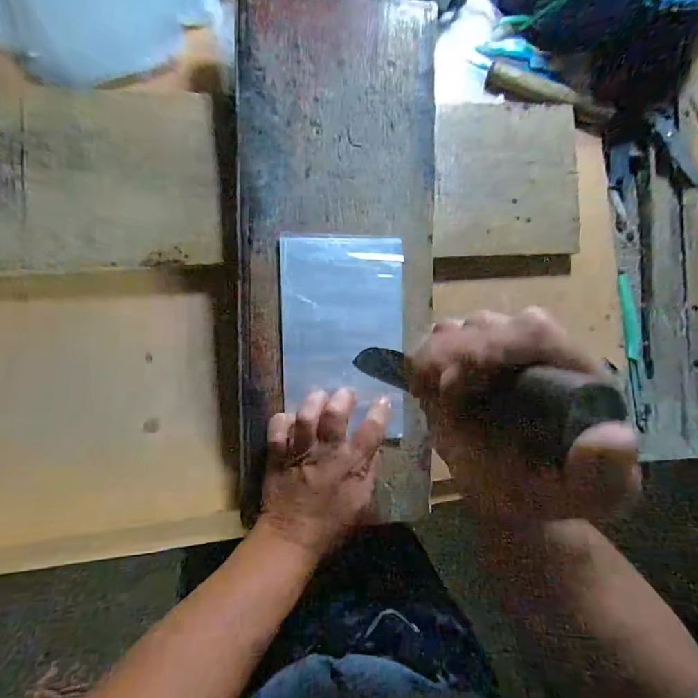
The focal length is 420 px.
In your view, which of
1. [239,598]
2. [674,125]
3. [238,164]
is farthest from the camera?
[674,125]

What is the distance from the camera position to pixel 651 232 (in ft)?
1.65

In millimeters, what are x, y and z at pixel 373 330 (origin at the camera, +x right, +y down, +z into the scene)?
(23, -17, 384)

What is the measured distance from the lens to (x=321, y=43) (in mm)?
367

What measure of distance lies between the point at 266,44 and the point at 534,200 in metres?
0.30

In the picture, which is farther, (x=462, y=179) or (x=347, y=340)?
(x=462, y=179)

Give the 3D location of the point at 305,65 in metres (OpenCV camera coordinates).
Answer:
(-0.038, -0.248, 0.366)

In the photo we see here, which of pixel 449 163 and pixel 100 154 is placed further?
pixel 449 163

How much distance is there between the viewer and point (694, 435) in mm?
482

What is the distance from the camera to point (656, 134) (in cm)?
48.1

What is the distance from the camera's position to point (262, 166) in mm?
368

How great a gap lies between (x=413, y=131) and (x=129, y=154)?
0.849 ft

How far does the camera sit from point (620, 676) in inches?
9.98

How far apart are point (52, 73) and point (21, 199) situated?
0.13 meters

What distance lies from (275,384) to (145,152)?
9.55 inches

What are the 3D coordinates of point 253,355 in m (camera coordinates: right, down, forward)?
(-0.087, 0.006, 0.382)

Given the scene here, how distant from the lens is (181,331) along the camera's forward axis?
400mm

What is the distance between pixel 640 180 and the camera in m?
0.50

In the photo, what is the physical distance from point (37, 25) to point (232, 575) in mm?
526

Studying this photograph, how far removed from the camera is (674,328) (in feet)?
1.61

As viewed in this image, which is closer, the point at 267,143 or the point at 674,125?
the point at 267,143

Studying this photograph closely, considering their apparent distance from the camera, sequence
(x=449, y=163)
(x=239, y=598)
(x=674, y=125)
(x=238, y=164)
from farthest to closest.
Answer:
(x=674, y=125) > (x=449, y=163) > (x=238, y=164) > (x=239, y=598)

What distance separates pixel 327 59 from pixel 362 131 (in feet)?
0.22
